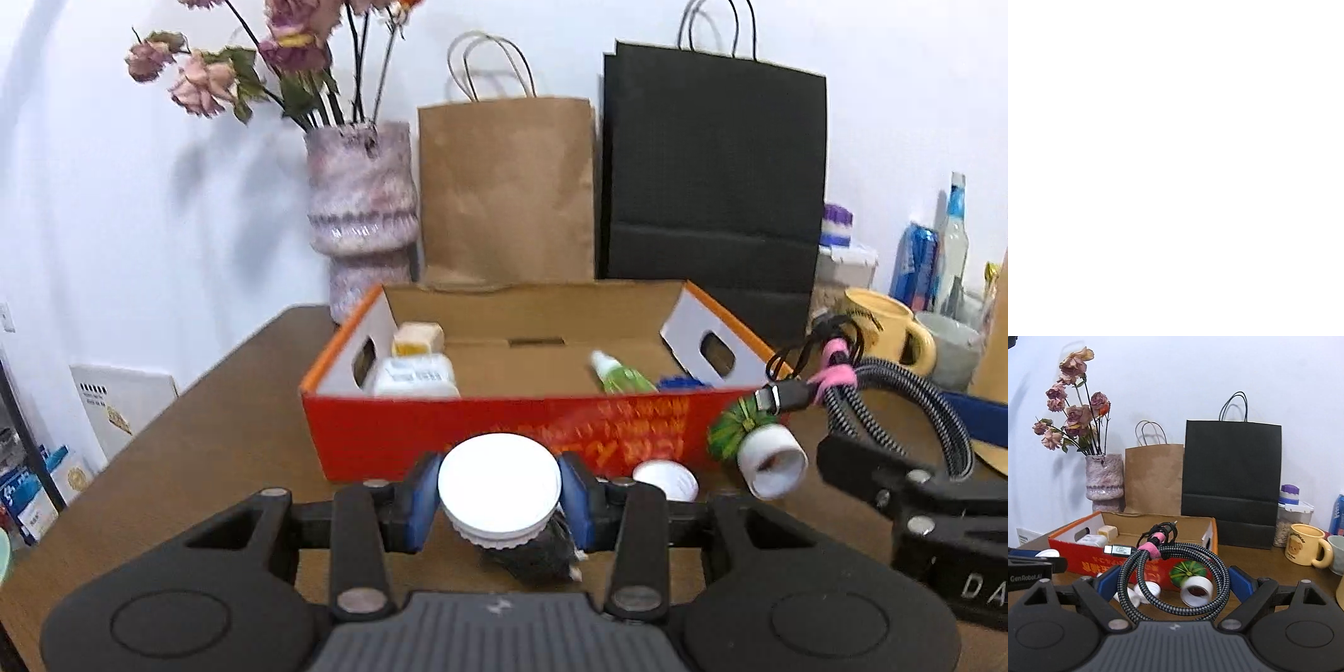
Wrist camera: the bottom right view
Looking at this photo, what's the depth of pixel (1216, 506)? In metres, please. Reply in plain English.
The estimated depth of pixel (1216, 506) from the camera is 0.492 metres.

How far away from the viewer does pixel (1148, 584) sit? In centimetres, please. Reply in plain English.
The z-distance from the camera to pixel (1148, 584) is 29.2 centimetres.

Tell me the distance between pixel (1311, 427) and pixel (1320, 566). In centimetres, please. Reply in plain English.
distance from pixel (1311, 427) to pixel (1320, 566) is roughly 42.8 centimetres

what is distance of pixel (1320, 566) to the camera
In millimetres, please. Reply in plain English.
The z-distance from the camera to pixel (1320, 566) is 328 millimetres.

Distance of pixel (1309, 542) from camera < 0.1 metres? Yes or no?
No

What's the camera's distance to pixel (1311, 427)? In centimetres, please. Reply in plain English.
From the lens, pixel (1311, 427) is about 46.6 centimetres away.

